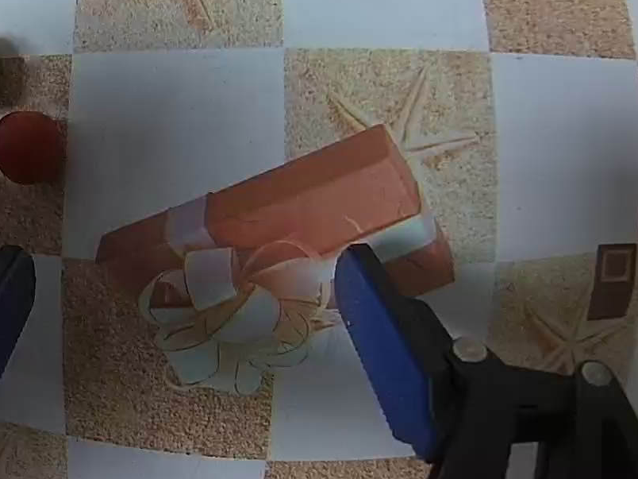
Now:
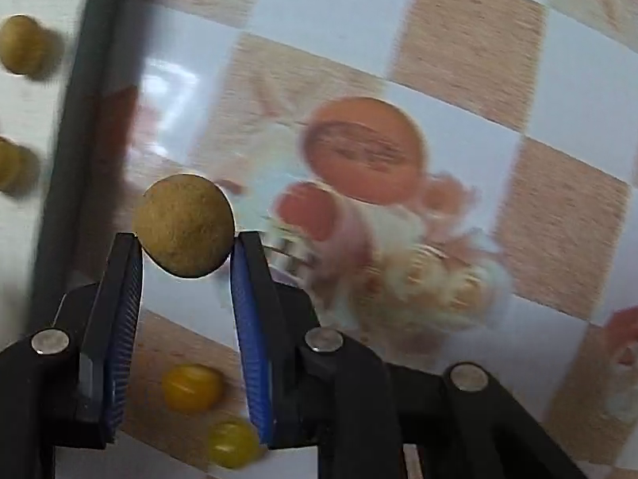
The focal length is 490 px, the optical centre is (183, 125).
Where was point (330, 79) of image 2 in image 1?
out of view
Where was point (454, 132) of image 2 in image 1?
out of view
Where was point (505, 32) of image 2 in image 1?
out of view
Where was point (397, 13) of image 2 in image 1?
out of view
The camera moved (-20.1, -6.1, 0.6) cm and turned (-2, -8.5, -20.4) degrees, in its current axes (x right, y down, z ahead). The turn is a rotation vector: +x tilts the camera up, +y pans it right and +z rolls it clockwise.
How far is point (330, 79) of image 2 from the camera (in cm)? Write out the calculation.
Same point in image 1: out of view, so can't triangulate
Depth by eye ≈ 19.5 cm
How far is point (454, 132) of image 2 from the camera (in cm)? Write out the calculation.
Same point in image 1: out of view, so can't triangulate
Depth by eye ≈ 17.7 cm
